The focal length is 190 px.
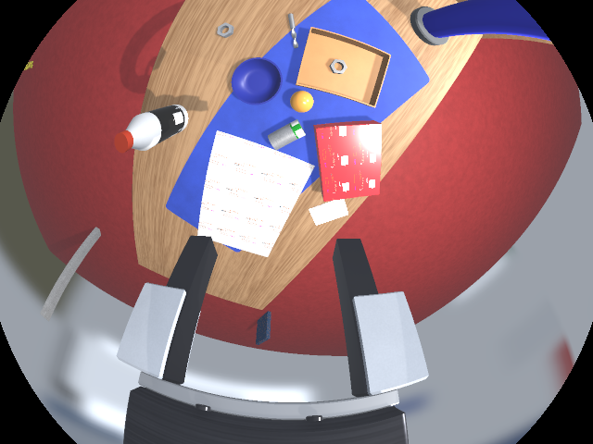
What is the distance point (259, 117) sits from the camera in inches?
12.58

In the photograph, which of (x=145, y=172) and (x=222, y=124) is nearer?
(x=222, y=124)

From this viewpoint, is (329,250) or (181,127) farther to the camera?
(329,250)

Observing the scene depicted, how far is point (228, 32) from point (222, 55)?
45mm

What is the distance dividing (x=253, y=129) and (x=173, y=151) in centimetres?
18.6

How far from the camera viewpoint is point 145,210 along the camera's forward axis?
1.421 ft

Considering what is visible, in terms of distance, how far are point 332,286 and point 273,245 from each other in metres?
1.836

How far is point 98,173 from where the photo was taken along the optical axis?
1.121 metres

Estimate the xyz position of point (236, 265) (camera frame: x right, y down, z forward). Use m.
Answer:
(-0.186, 0.137, 0.575)

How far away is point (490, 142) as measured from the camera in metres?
1.047

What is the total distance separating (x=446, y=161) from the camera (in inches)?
47.69

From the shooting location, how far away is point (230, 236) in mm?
496

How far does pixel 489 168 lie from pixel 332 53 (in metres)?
2.126

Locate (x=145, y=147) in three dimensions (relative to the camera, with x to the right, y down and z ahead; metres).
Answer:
(-0.231, -0.114, 0.220)

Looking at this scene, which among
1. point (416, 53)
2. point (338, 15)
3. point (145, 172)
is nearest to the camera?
point (338, 15)

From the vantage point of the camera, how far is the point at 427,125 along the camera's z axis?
1.049m

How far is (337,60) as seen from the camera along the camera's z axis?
0.242m
